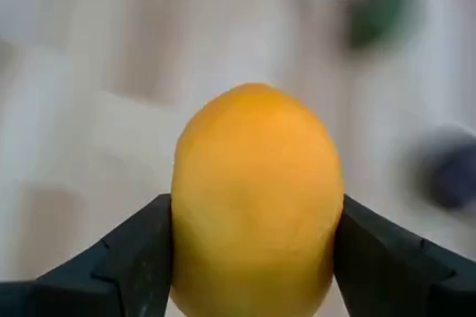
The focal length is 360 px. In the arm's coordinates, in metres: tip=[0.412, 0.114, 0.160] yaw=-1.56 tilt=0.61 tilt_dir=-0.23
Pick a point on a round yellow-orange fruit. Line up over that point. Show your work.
Round yellow-orange fruit: pixel (257, 208)
Spot straight below the gripper: (252, 210)
Error right in the image ≈ -0.005 m
Error up in the image ≈ -0.002 m
Image right, in the arm's axes = (cos(yaw), sin(yaw)) = (cos(-1.56), sin(-1.56)) = (0.011, -1.000)
Image up, in the arm's axes = (-sin(yaw), cos(yaw)) = (1.000, 0.011)
Move = error right × image right + error up × image up = -0.005 × (0.011, -1.000) + (-0.002) × (1.000, 0.011) = (-0.002, 0.005) m
Target = tip + move = (0.412, 0.114) + (-0.002, 0.005) = (0.410, 0.119) m
Length of the move = √((-0.002)² + 0.005²) = 0.005 m
Lined up already (within 0.02 m)? 0.005 < 0.02, so yes
